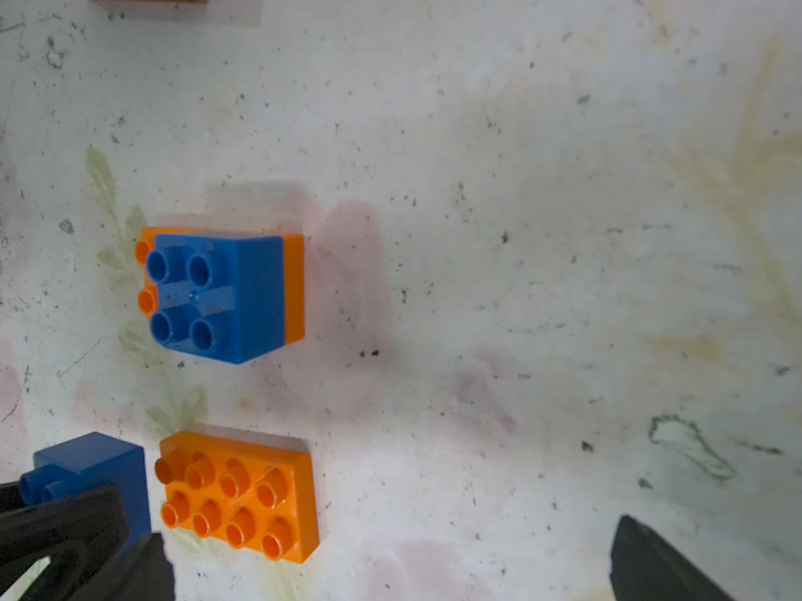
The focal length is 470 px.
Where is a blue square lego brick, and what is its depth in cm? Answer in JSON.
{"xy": [217, 277], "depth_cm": 12.0}
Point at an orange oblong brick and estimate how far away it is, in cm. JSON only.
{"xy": [259, 505], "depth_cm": 15.5}
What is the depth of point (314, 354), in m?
0.150
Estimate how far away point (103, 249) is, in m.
0.191
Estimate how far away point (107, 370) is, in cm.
20.1
